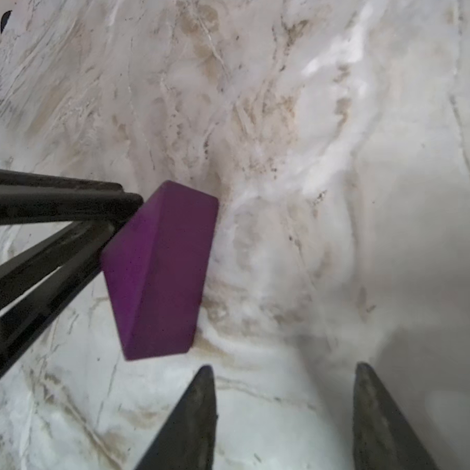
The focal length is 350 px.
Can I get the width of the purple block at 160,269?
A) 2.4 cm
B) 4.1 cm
B
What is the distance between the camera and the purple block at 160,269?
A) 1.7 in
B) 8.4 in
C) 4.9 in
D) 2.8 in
C
